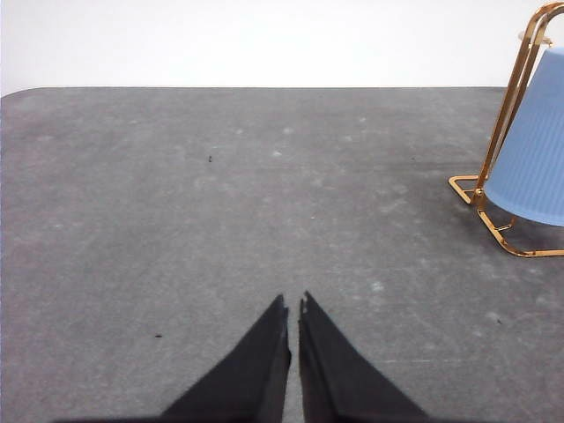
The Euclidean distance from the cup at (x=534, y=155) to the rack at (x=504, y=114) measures 0.06 m.
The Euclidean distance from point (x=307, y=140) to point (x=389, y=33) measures 0.28 m.
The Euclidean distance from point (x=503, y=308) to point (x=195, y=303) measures 0.21 m.
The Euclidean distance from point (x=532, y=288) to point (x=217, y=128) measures 0.40 m.
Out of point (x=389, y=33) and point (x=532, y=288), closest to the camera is point (x=532, y=288).
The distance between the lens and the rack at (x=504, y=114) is 0.33 m.
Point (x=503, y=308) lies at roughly 0.27 m from the camera.
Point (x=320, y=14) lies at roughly 0.63 m from the camera.
